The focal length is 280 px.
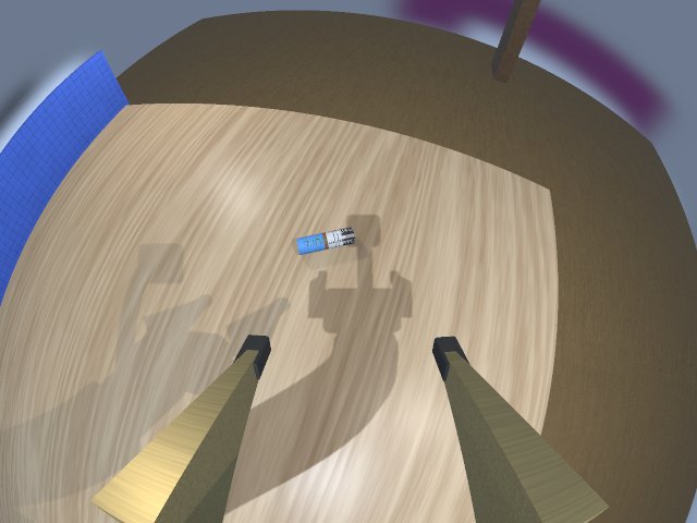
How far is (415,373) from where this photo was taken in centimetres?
28.8

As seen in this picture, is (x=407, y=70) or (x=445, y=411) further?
(x=407, y=70)

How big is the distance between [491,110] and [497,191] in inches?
90.55

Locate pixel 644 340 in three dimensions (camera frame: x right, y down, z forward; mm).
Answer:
(2231, 596, 1164)

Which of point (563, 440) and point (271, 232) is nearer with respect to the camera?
point (271, 232)

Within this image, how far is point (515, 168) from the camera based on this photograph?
1.714 meters

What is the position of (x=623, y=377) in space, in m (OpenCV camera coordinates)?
(1.833, 0.773, 1.072)

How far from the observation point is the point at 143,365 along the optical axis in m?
0.273

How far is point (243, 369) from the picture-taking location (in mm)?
79

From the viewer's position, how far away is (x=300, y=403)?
0.889ft

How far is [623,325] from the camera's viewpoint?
122.2 cm

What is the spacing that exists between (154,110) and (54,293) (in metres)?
0.478

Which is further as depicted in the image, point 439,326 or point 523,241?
point 523,241

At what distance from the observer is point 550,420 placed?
1.021m

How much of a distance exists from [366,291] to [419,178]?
0.658 ft

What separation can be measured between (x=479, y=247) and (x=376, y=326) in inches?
7.21

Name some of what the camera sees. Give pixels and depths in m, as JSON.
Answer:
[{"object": "battery", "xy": [326, 241], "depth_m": 0.331}]

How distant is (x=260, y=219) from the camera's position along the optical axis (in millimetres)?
364
